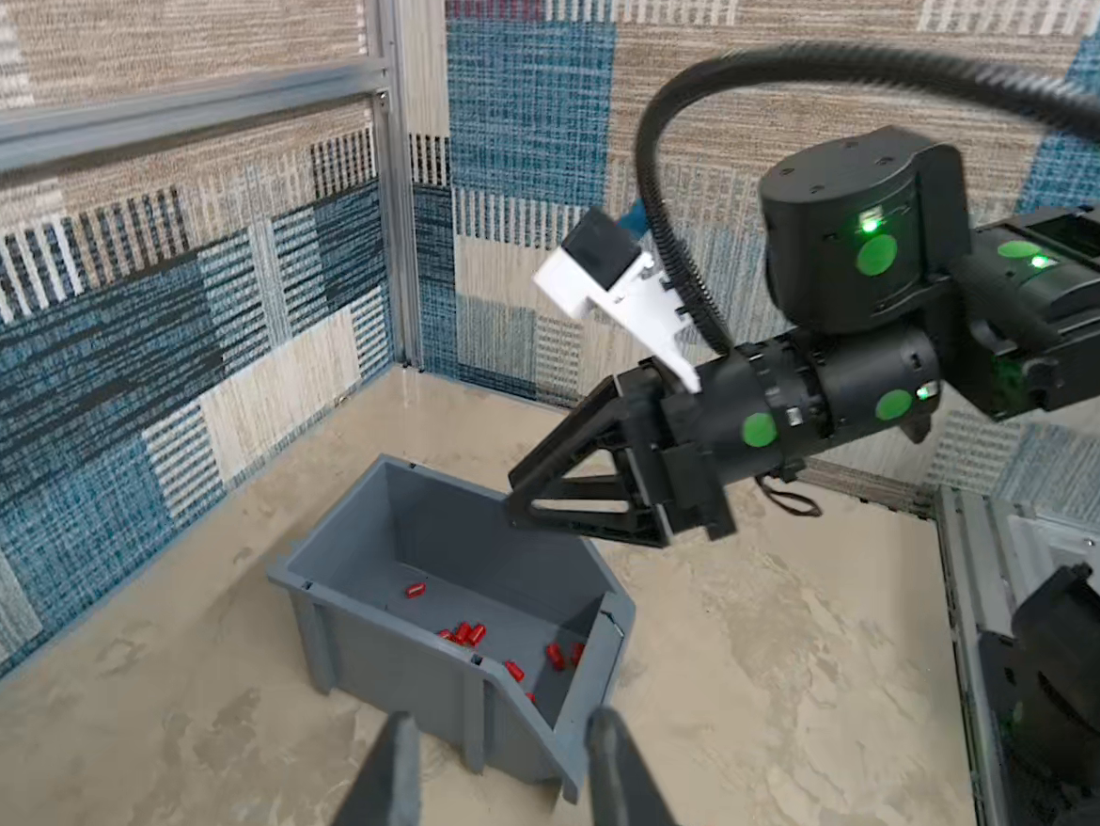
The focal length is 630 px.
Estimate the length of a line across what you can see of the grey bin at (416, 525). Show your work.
Actual size ≈ 25.4 cm
Edge pixels: (306, 538), (607, 695)
Size in pixels = √((607 − 306)² + (695 − 538)²) = 339 px
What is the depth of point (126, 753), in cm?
47.1
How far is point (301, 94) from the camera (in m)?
0.67
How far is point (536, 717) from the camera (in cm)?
40.7
